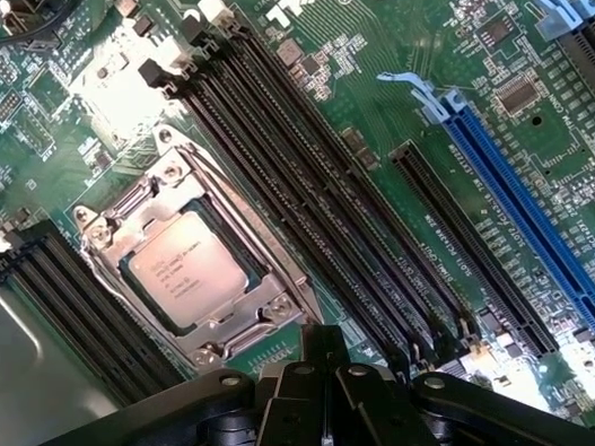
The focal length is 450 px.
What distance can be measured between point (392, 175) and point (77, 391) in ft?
0.599

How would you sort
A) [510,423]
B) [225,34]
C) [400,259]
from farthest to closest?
[400,259] > [225,34] > [510,423]

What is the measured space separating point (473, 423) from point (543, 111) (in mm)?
103

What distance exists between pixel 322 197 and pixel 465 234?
0.166 ft

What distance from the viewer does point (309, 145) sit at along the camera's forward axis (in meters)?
0.160

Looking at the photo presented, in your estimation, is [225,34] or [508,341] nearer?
[225,34]

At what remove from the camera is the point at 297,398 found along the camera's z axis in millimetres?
95

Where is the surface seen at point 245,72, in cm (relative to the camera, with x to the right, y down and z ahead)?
(-1.8, -5.2, 15.4)

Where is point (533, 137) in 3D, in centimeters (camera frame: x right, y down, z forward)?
(7.7, -2.8, 14.7)

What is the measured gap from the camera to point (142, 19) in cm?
16.0

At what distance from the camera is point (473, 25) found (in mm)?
141

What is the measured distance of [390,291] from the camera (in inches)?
6.72

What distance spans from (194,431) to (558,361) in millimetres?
141

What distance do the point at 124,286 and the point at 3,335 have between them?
67 mm

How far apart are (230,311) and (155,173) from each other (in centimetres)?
6.3

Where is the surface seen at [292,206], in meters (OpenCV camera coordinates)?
(-0.002, -0.006, 0.168)

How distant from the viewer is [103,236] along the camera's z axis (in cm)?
18.6

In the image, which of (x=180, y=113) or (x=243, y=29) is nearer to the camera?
(x=243, y=29)

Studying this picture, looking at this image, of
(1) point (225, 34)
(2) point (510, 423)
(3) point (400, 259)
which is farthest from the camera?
(3) point (400, 259)

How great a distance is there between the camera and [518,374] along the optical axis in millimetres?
172

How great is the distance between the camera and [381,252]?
0.164 metres

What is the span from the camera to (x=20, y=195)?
0.642 ft

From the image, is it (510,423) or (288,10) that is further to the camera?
(288,10)
